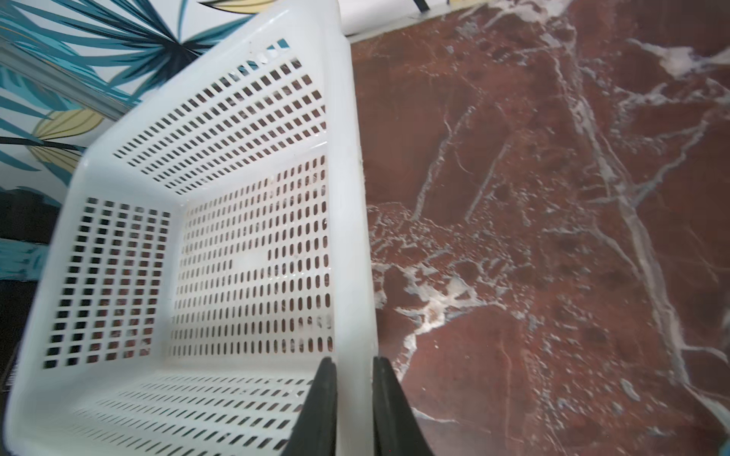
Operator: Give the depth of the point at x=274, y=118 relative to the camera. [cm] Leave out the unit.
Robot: 23.7
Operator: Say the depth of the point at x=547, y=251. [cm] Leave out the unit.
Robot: 17.5
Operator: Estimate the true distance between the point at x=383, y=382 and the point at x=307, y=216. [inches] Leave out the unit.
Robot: 7.2
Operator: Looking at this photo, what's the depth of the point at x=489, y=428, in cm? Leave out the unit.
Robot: 16.5
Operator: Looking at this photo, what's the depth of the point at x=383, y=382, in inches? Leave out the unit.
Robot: 3.1
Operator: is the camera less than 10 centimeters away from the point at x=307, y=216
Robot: no
